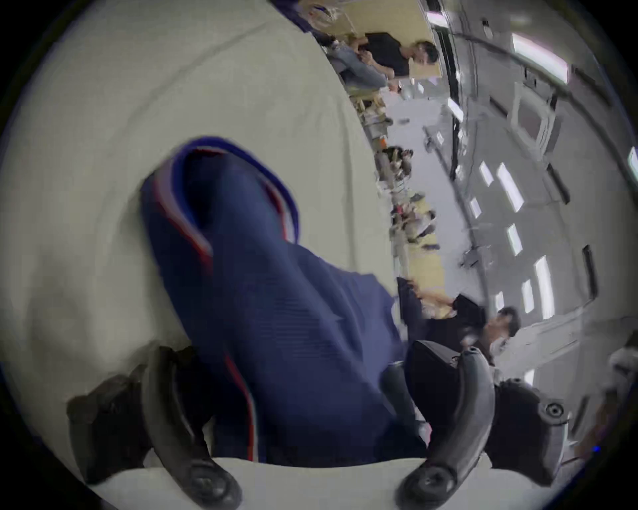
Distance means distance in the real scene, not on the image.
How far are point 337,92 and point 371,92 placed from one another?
8.720ft

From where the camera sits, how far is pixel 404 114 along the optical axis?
5.62 metres

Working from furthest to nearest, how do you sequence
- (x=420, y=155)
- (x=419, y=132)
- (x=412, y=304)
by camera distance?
(x=420, y=155) > (x=419, y=132) > (x=412, y=304)

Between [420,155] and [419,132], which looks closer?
[419,132]

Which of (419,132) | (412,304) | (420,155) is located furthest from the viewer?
(420,155)

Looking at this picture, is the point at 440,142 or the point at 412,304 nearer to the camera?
the point at 412,304

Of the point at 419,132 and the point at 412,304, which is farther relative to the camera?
the point at 419,132

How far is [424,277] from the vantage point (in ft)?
15.04

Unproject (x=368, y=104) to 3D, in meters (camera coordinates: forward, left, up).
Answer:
(2.369, -0.804, 2.484)

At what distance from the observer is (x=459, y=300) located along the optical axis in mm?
1064

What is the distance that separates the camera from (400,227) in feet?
11.54

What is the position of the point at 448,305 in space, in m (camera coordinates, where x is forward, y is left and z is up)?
(1.091, -0.903, -0.352)

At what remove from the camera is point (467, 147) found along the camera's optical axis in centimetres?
582.0

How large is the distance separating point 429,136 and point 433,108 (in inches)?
58.88

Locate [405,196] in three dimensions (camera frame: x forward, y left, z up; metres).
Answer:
(3.323, -1.683, 1.158)

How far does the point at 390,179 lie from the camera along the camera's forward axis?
3623 mm

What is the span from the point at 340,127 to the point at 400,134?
8514mm

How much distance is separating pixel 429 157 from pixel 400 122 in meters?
2.54

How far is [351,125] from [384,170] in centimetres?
378.1

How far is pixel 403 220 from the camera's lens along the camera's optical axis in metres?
3.52

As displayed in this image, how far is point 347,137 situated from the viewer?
0.43 metres

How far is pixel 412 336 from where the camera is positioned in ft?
3.41

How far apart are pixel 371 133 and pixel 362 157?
25.711ft
